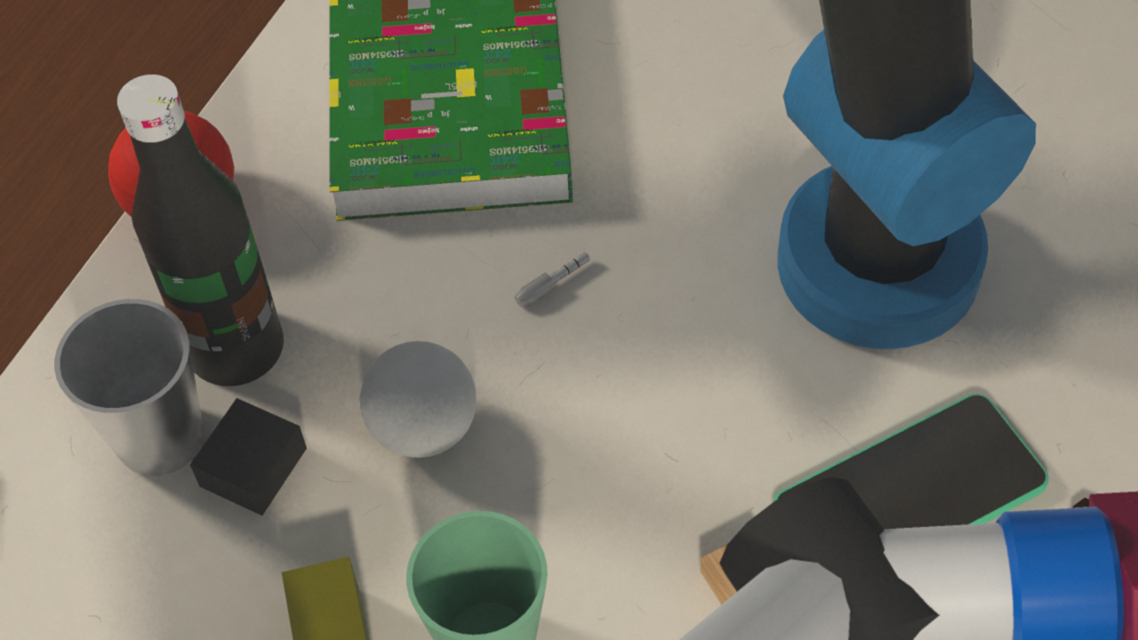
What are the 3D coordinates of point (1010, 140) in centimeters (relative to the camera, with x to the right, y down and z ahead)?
(23.5, -9.5, 94.4)

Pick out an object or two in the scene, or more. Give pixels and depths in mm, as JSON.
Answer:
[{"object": "cup", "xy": [129, 372], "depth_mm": 1028}]

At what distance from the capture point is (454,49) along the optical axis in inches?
45.77

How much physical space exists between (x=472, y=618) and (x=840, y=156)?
0.322m

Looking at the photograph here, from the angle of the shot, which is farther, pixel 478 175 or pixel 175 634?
pixel 478 175

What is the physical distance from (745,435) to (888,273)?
12.6cm

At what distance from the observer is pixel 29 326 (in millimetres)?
2141

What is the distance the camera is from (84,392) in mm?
995

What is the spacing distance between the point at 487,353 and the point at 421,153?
0.460 feet

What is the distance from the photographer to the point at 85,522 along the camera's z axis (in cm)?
101.6

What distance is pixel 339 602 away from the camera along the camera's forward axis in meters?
0.938

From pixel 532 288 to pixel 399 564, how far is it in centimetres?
19.2

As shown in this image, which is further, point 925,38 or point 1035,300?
point 1035,300

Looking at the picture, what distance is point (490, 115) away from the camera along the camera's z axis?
1.131m

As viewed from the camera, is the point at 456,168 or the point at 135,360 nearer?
the point at 135,360

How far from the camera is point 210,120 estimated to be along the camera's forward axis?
117.6 centimetres

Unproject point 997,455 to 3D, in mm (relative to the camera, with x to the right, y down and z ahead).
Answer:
(244, 77, 1012)

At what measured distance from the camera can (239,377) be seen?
1056 millimetres
